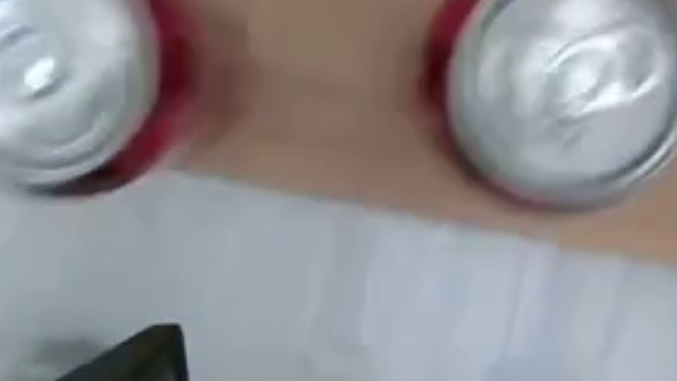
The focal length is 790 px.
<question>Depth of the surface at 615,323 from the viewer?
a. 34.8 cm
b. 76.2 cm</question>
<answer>a</answer>
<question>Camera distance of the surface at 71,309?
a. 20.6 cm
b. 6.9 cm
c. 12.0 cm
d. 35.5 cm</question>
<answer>d</answer>
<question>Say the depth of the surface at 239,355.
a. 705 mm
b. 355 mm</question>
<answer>b</answer>
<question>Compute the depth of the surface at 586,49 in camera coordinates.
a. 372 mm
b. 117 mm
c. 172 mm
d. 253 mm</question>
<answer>c</answer>
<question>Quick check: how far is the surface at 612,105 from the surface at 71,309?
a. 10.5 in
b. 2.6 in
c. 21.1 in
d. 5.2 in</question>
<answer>a</answer>
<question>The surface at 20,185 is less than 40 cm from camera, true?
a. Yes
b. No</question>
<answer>a</answer>
